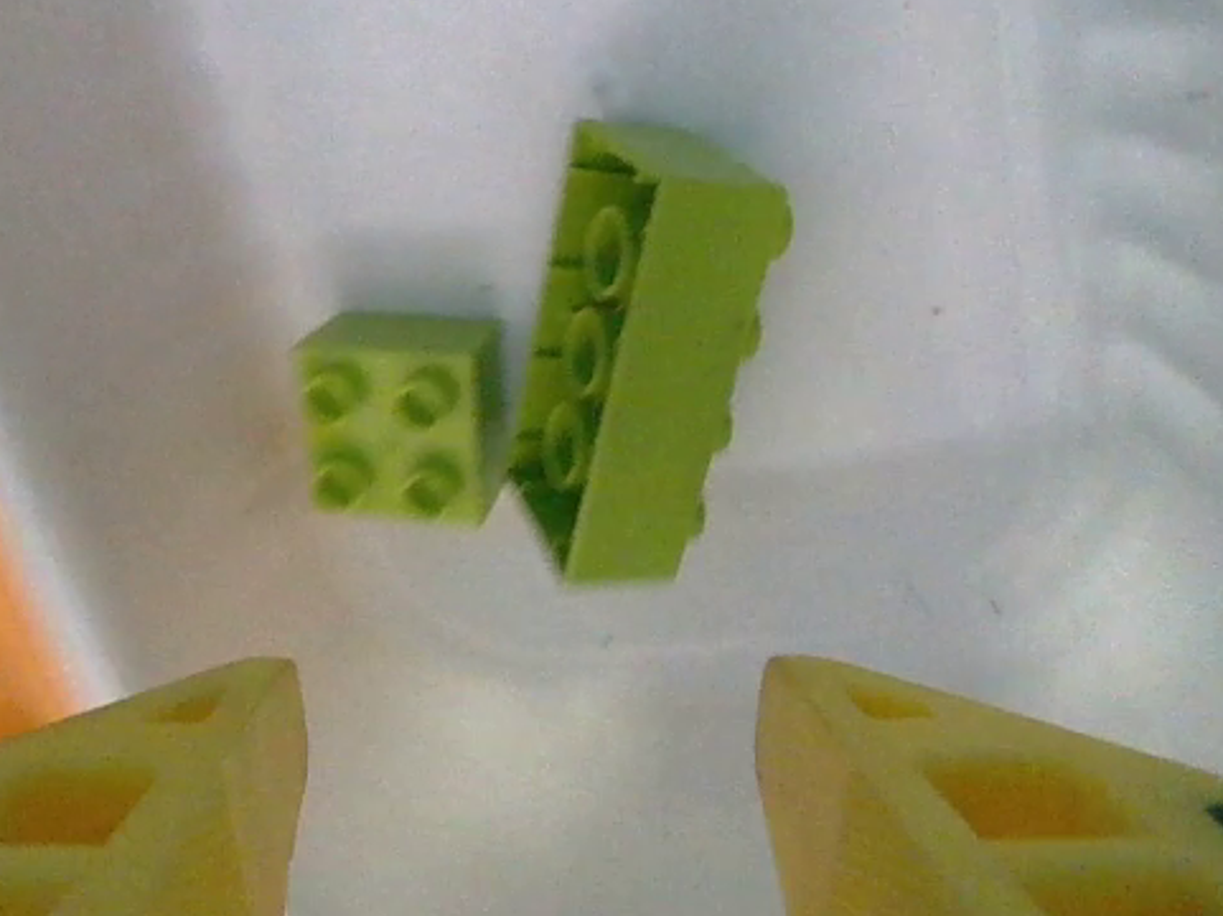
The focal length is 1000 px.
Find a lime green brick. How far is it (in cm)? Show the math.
Pixel: (400, 388)
Edge pixels: (399, 314), (399, 515)
Size in the image = 515 - 314 = 201 px
Real size ≈ 3.5 cm
Depth = focal length * real size / size in the image = 1000 * 3.5 / 201 = 17.4 cm
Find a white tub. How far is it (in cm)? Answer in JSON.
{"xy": [209, 31], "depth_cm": 17.1}
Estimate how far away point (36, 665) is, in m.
0.235
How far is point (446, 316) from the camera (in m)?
0.179
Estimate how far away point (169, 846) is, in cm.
6.1
